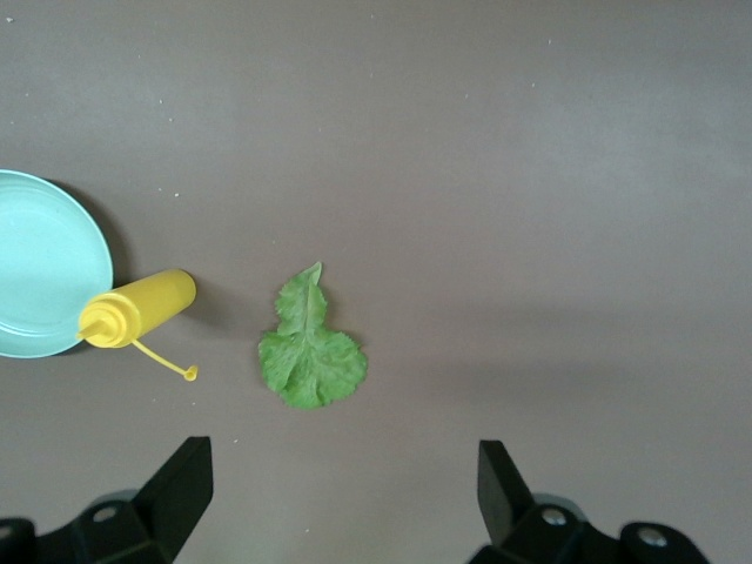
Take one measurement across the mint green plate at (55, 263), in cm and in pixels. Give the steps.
Physical size ≈ 17.8 cm
Edge pixels: (56, 187), (56, 353)
Apparent size = 353 - 187 = 166 px
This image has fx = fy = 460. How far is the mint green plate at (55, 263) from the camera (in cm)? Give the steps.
Depth = focal length × physical size / apparent size = 460 × 17.8 / 166 = 49.3 cm
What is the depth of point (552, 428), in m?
0.56
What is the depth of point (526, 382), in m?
0.55
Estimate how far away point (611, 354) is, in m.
0.55
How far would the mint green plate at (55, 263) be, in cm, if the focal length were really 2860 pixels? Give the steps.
Depth = focal length × physical size / apparent size = 2860 × 17.8 / 166 = 306.7 cm
